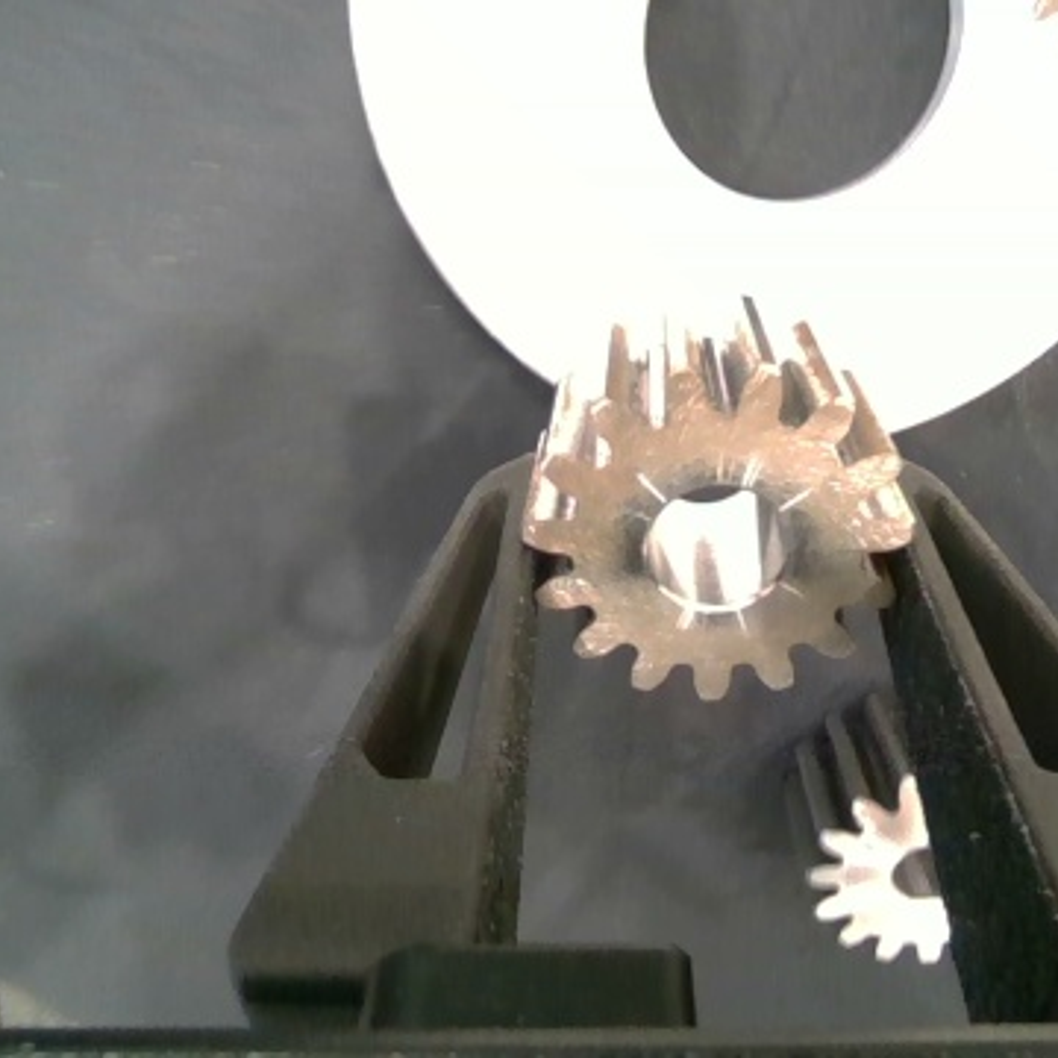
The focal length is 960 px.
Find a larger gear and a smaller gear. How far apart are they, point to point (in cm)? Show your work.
Larger gear: at (695, 583), depth ≈ 10.4 cm
Smaller gear: at (877, 877), depth ≈ 18.6 cm
Offset in the image plane ≈ 7.6 cm
Depth offset = 18.6 - 10.4 = 8.2 cm
Total distance = √(offset in the image plane² + depth offset²) = √(7.6² + 8.2²) = 11.2 cm
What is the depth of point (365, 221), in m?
0.163
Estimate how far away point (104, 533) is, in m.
0.190
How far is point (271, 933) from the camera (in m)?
0.066
